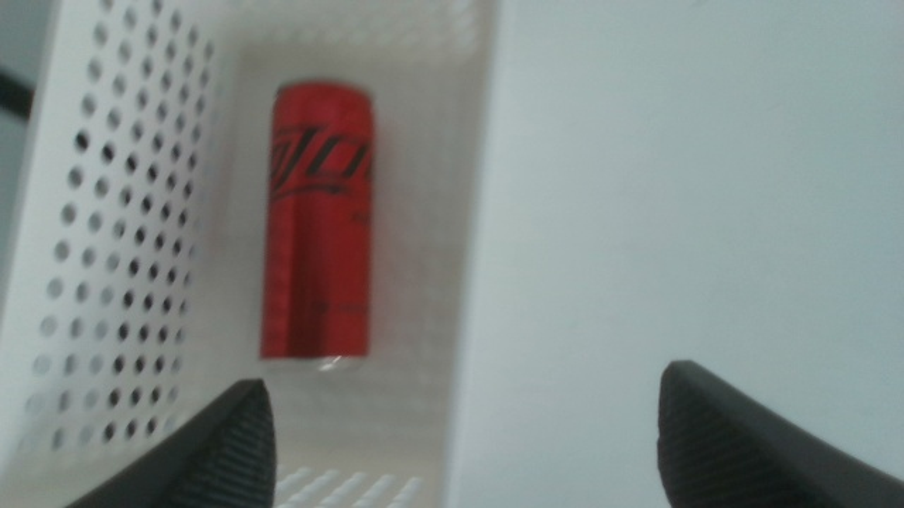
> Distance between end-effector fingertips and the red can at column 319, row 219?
approx. 8.2 inches
